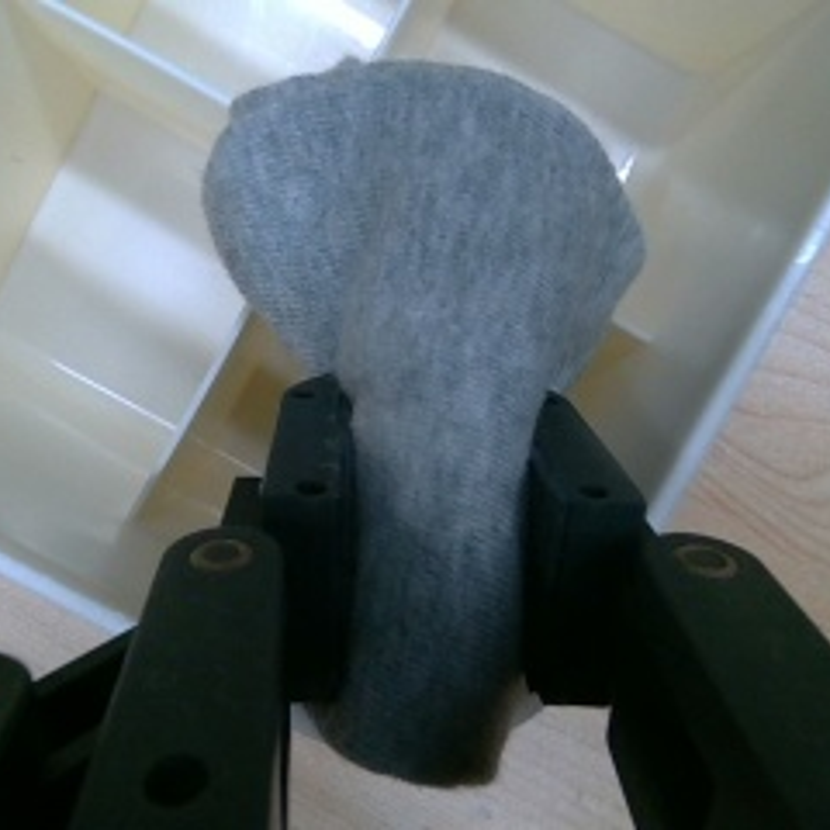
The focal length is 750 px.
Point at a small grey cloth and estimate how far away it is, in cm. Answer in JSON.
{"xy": [423, 223], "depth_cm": 8.5}
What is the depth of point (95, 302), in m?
0.164
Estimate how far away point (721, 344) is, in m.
0.093
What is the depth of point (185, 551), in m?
0.071
